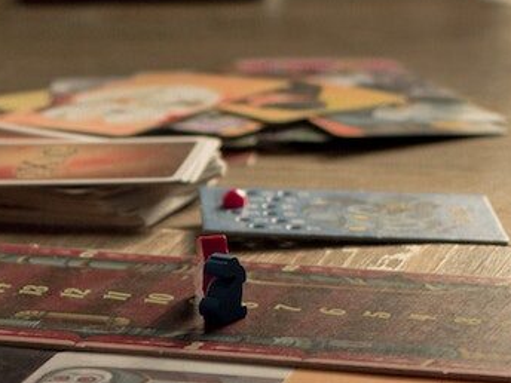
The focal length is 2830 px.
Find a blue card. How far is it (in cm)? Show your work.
Pixel: (351, 217)
Endpoints: (202, 214), (499, 223)
Span in pixels = sqrt((499 - 202)^2 + (223 - 214)^2) = 297 px
Actual span: about 10.5 cm
Distance from the camera = focal length * actual span / span in pixels = 2830 * 10.5 / 297 = 100.1 cm
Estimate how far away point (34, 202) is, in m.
1.023
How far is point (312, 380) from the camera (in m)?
0.842
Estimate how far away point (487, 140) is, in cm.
110.5
